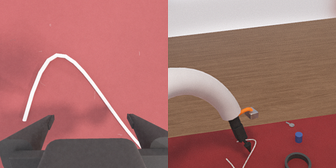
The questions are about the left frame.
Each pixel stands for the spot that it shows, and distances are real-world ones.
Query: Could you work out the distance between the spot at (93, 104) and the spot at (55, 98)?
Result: 4.3 centimeters
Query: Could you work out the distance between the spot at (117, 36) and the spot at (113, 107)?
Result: 8.2 centimeters
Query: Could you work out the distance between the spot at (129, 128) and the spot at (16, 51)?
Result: 15.5 centimeters
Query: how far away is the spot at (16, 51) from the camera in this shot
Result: 13.0 centimeters
